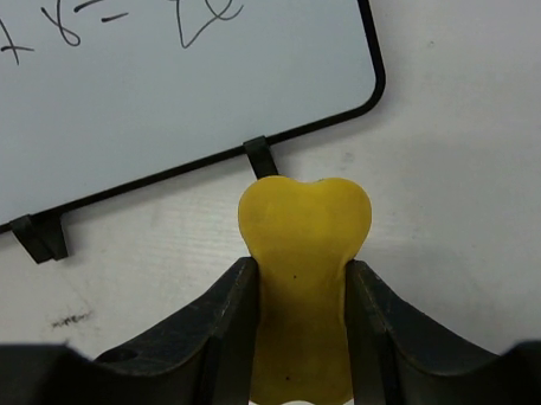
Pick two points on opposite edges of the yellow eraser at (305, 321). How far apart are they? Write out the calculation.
Actual span ≈ 6.7 cm
Edge pixels: (305, 184), (305, 400)
Apparent span = 400 − 184 = 216 px
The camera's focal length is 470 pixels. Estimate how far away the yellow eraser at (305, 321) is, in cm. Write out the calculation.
Depth = focal length × actual span / apparent span = 470 × 6.7 / 216 = 14.6 cm
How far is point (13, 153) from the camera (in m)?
0.255
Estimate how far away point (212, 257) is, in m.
0.289
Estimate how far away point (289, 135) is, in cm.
27.4
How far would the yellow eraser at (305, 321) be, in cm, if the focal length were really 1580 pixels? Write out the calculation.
Depth = focal length × actual span / apparent span = 1580 × 6.7 / 216 = 49.0 cm
